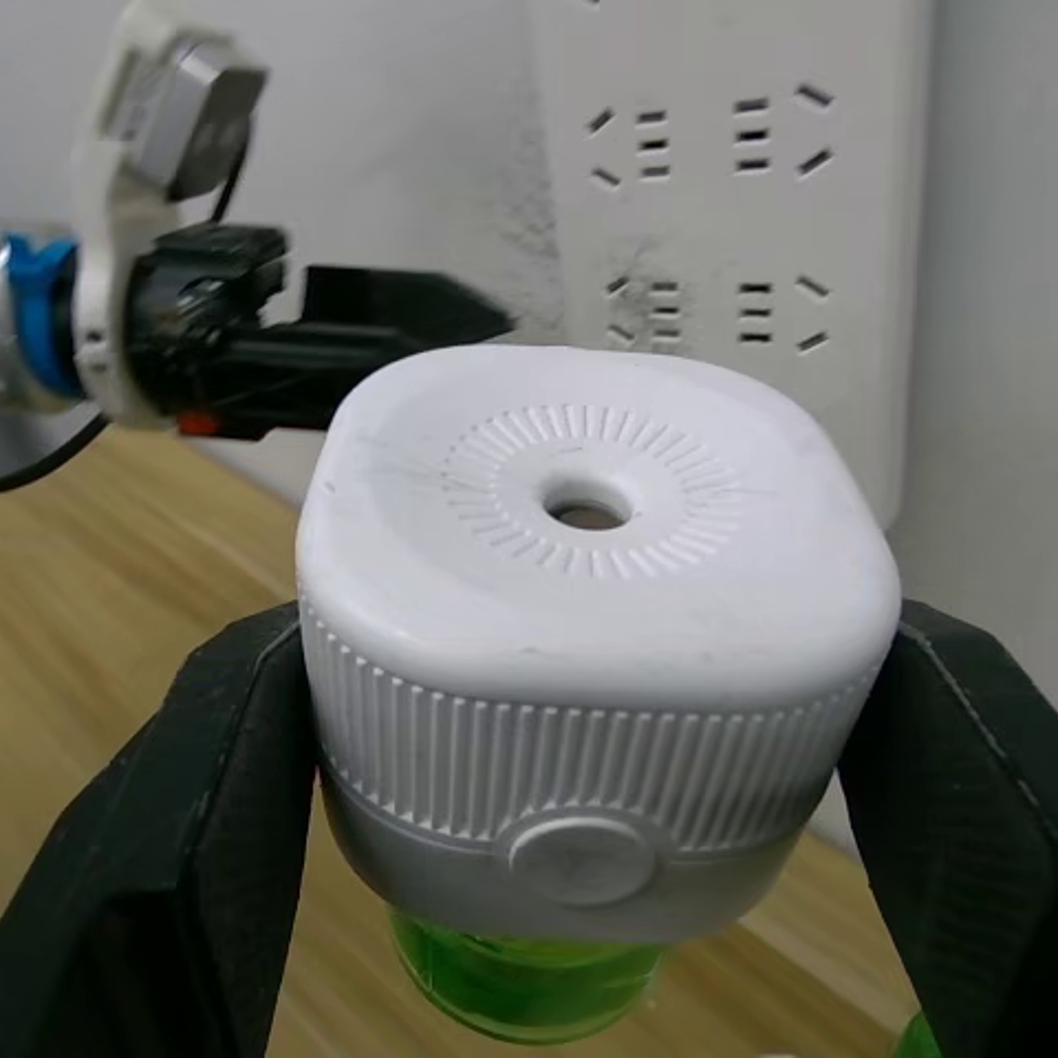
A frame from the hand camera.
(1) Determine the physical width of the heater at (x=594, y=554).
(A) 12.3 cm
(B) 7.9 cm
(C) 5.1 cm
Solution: (C) 5.1 cm
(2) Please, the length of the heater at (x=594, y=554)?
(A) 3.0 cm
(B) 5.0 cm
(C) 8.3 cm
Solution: (C) 8.3 cm
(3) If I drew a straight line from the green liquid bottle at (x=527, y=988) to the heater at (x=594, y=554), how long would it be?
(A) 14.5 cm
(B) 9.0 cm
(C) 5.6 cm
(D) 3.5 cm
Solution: (C) 5.6 cm
